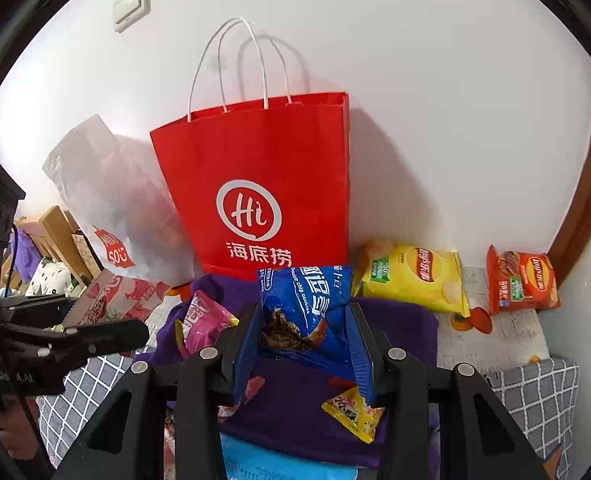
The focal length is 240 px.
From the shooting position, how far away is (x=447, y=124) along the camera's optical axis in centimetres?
24.1

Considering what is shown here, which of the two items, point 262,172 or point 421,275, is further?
point 421,275

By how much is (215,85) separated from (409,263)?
0.381m

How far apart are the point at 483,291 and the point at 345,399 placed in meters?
0.306

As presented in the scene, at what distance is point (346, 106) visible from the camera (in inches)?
8.31

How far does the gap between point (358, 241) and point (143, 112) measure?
442 mm

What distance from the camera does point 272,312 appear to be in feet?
0.374

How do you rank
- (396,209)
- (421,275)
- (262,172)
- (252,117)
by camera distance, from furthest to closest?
(396,209) > (421,275) > (262,172) > (252,117)

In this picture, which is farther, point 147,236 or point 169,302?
point 169,302

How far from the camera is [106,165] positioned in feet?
0.824

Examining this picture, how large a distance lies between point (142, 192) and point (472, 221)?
0.527 meters

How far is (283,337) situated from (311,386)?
18.2cm

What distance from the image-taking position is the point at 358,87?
0.244 metres

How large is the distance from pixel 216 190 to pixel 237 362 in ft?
0.743

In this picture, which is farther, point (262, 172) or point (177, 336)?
point (177, 336)

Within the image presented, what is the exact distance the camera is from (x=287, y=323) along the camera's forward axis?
0.361 feet

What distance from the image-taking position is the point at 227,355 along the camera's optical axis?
0.076 m

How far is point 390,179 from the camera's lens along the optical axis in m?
0.315

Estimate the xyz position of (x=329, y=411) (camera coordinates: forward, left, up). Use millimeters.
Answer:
(211, -36, -188)

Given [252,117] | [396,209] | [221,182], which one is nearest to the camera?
[252,117]

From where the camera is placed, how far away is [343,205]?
229 mm

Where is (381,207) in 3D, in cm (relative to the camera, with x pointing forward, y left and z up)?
(34.6, -13.1, 5.0)

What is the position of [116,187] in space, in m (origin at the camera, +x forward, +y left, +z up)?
(0.268, 0.259, 0.078)
